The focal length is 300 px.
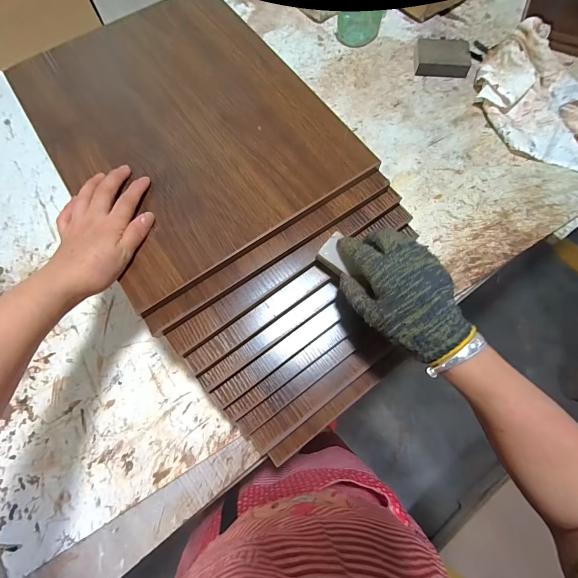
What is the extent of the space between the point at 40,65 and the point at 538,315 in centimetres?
158.2

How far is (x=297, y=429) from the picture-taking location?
376 mm

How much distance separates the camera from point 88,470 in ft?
1.267

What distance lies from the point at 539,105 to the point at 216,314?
64.5 cm

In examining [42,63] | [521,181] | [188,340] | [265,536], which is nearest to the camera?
[265,536]

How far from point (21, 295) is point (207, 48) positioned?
404mm

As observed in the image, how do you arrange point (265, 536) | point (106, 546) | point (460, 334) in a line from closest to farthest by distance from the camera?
point (265, 536) → point (460, 334) → point (106, 546)

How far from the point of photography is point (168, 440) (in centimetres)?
39.5

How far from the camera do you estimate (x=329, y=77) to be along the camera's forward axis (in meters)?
0.588

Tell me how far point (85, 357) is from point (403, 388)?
44.94 inches

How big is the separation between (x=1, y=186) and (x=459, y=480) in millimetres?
1547

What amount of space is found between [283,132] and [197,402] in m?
0.375

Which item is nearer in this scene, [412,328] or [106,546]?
[412,328]

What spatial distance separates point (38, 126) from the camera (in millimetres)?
381

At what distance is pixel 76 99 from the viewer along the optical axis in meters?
0.396

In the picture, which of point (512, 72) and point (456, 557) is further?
point (456, 557)

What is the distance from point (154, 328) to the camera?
1.044 ft

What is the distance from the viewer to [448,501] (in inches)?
43.01

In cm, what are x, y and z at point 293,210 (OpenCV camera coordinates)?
(0.5, -9.0, 34.1)

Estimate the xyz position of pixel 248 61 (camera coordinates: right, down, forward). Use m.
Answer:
(-0.056, -0.316, 0.413)

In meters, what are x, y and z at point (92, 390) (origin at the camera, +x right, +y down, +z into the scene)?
(-0.274, 0.141, 0.414)

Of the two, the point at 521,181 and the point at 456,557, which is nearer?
the point at 521,181

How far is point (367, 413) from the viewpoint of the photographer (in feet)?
4.158
